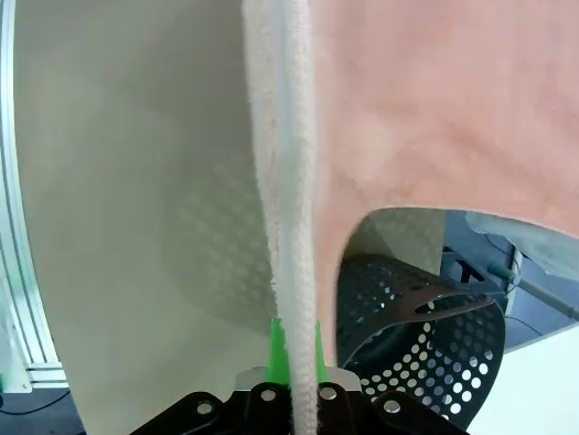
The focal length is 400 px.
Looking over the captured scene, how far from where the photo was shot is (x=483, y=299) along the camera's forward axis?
414 mm

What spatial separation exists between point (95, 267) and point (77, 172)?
12.4cm

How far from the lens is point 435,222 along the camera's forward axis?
588 millimetres

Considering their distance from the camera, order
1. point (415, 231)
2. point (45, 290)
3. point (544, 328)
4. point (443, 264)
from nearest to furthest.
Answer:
point (45, 290), point (415, 231), point (443, 264), point (544, 328)

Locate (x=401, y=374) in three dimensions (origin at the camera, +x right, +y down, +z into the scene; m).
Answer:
(0.175, 0.240, 0.567)

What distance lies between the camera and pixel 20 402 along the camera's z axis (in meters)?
1.36

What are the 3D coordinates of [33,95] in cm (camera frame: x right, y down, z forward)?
(-30.9, -15.4, 40.1)

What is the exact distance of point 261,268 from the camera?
530 millimetres

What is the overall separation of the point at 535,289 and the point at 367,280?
181.5 centimetres

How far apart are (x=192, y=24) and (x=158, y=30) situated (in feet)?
0.14

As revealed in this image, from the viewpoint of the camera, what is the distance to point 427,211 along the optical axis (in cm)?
58.1

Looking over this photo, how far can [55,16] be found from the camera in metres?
0.38

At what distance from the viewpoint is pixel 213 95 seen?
462 mm

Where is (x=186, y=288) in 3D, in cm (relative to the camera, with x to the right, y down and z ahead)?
(-13.5, 9.3, 50.9)

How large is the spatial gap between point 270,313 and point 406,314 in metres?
0.24

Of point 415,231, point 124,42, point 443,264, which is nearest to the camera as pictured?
point 124,42

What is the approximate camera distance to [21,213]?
21.70 inches

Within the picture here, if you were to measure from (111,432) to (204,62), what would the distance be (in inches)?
22.23

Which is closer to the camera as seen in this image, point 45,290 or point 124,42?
point 124,42

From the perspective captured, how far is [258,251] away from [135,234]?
0.532ft

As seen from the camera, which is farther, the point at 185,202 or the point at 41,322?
the point at 41,322

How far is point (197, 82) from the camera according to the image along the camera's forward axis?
0.45m
